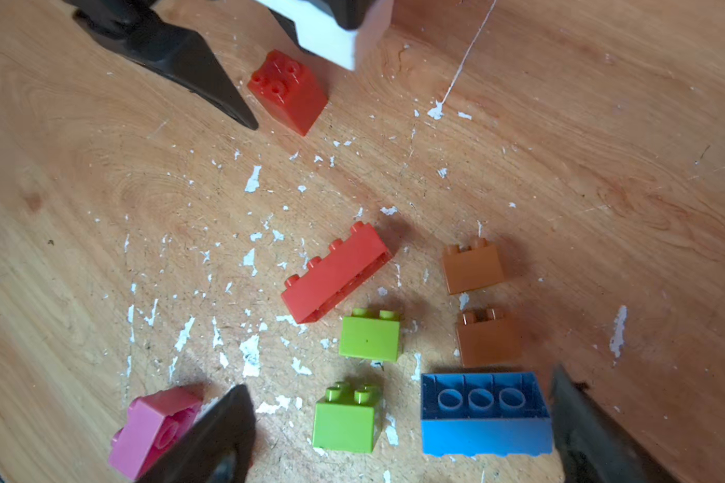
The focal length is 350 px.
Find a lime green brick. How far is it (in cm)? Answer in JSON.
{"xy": [370, 332], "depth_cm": 18.9}
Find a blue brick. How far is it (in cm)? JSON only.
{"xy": [484, 414], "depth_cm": 17.8}
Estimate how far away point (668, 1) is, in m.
0.259
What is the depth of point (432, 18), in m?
0.275
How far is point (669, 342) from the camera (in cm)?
20.2
